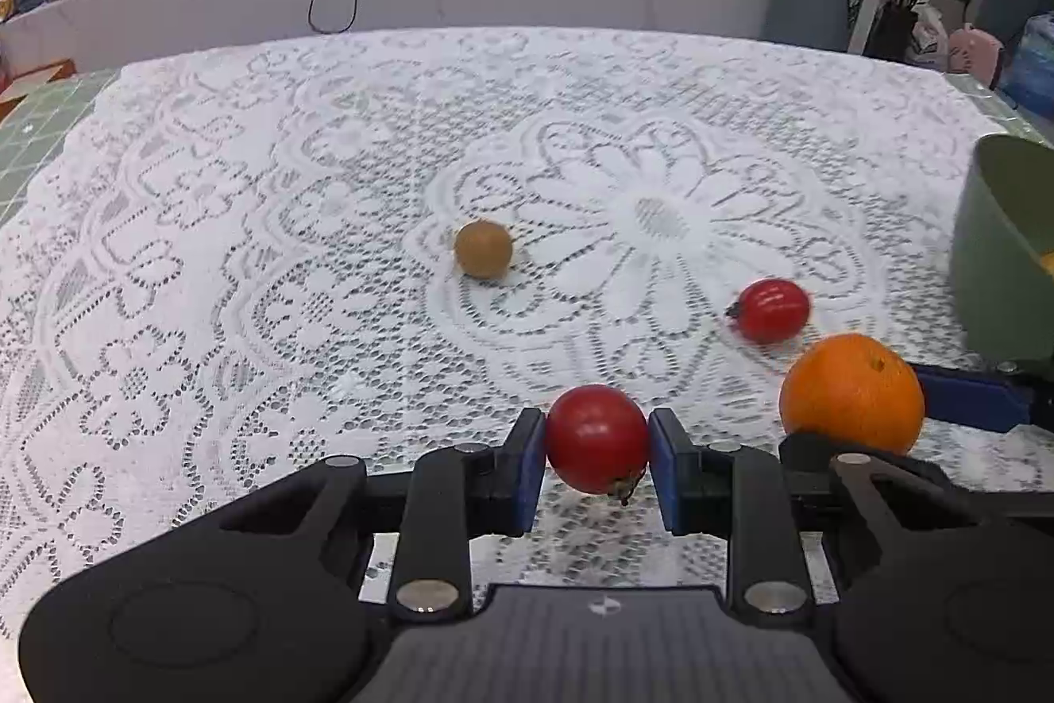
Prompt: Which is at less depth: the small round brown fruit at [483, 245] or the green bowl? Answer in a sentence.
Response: That's the small round brown fruit.

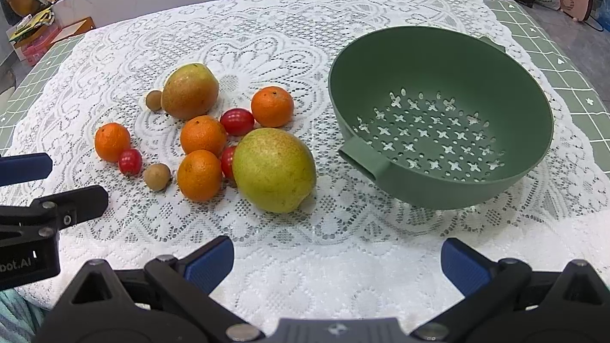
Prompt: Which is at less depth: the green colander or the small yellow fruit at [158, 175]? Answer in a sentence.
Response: That's the small yellow fruit.

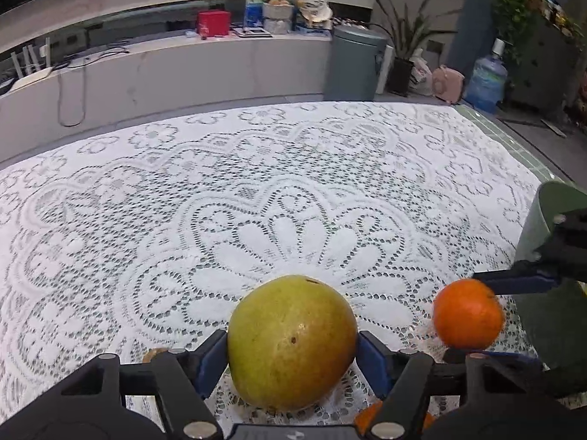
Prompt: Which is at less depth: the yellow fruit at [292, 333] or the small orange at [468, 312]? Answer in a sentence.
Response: That's the yellow fruit.

